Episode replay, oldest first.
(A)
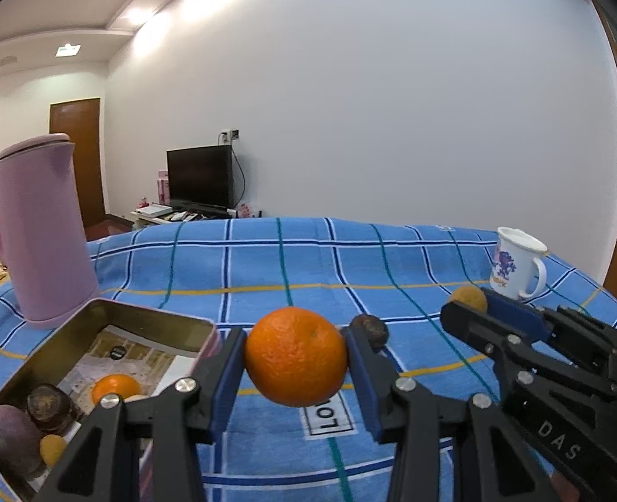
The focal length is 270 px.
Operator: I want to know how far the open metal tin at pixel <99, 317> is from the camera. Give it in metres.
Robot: 0.202 meters
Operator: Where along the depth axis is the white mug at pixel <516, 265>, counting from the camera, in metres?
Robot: 0.317 meters
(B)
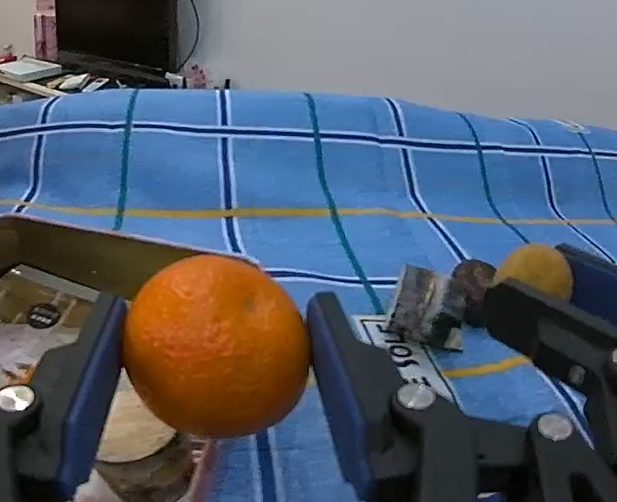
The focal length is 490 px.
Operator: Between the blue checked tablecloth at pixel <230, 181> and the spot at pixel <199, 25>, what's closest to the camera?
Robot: The blue checked tablecloth at pixel <230, 181>
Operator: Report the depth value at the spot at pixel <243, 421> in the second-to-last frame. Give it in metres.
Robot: 0.157 meters
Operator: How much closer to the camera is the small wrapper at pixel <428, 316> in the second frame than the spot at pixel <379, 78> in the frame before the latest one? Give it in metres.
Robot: 0.915 meters
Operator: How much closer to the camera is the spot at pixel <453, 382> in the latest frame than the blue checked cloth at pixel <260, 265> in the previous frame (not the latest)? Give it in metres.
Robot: 0.122 meters
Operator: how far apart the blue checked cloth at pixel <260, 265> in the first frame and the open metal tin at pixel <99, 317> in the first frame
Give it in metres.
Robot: 0.216 meters
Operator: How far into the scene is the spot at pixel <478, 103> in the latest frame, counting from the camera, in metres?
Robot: 1.327 meters
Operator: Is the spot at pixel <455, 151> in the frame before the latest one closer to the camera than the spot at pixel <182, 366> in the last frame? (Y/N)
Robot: N
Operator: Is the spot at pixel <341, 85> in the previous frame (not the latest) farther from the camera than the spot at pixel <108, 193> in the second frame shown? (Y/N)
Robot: Y
